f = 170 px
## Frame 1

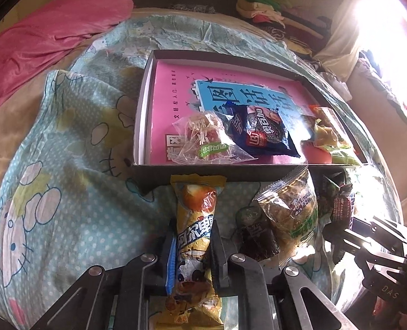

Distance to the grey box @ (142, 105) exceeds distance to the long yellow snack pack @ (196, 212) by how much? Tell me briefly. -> 0.051 m more distance.
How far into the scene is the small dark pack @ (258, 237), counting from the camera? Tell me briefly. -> About 0.113 m.
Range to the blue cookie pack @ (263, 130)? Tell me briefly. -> Roughly 0.158 m from the viewpoint.
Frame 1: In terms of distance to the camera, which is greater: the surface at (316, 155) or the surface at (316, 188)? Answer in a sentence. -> The surface at (316, 155) sits farther back.
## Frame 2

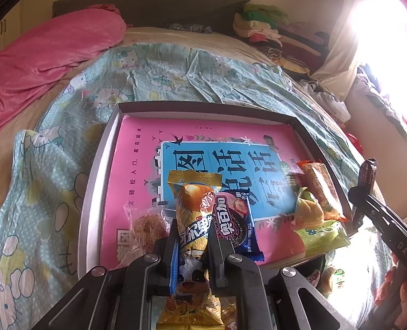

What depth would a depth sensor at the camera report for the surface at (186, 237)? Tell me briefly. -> Approximately 0.091 m.
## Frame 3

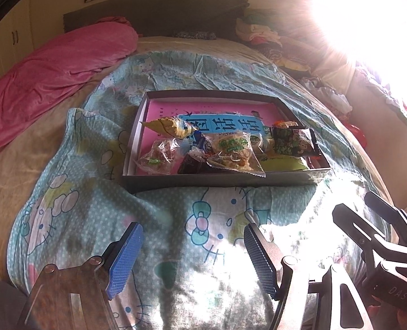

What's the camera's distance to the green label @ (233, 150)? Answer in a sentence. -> It's about 0.192 m away.
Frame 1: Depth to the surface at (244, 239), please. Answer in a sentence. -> The surface at (244, 239) sits about 0.118 m away.
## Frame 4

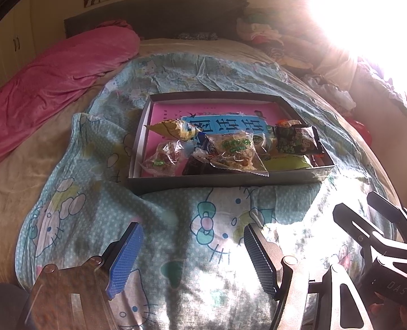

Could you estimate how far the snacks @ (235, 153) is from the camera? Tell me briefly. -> Approximately 0.193 m.
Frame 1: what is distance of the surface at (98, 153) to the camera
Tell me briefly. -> Roughly 0.137 m.
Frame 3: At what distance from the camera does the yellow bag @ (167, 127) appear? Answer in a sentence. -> The camera is 0.199 m from the yellow bag @ (167, 127).
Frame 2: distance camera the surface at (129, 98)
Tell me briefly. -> Approximately 0.271 m.
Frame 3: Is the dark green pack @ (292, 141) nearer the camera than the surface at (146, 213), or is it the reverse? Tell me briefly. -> The surface at (146, 213), it seems.
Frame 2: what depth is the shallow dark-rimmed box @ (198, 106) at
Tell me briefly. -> 0.248 m, roughly.
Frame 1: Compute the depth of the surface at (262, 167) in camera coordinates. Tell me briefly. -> Close to 0.124 m.
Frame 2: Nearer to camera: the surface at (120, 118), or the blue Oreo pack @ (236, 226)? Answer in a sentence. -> It's the blue Oreo pack @ (236, 226).
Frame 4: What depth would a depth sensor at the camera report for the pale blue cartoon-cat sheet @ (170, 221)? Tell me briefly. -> About 0.181 m from the camera.
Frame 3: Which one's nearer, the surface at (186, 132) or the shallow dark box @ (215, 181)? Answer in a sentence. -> That would be the shallow dark box @ (215, 181).
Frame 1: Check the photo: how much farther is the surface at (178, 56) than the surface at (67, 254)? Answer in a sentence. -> The surface at (178, 56) is farther by 0.160 m.
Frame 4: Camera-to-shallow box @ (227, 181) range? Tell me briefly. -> 0.205 m.
